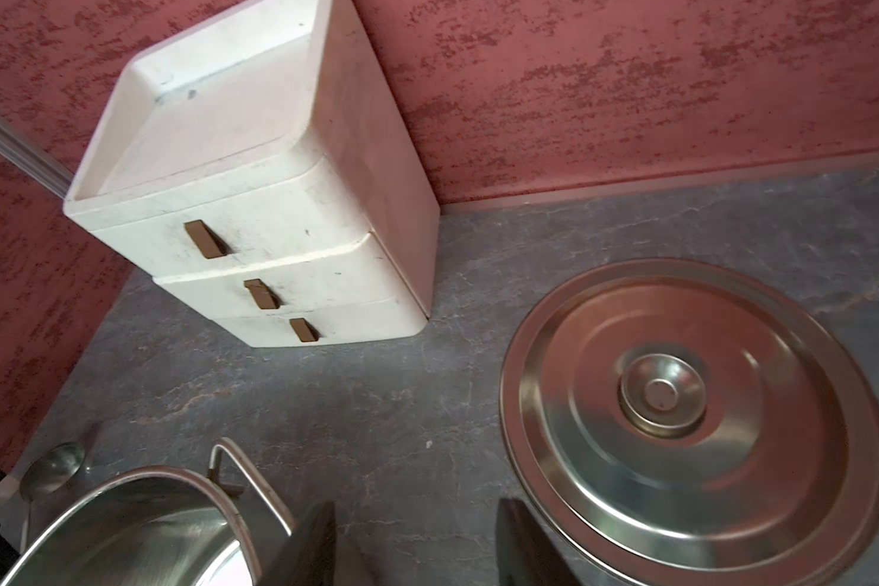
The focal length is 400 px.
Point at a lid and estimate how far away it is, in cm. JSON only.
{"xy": [696, 442], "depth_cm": 30.1}
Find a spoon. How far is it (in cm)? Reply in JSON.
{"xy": [51, 471], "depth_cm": 56.6}
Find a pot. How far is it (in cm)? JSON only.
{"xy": [134, 580], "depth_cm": 35.5}
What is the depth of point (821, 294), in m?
0.33
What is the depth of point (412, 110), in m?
0.46
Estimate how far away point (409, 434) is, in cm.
40.2
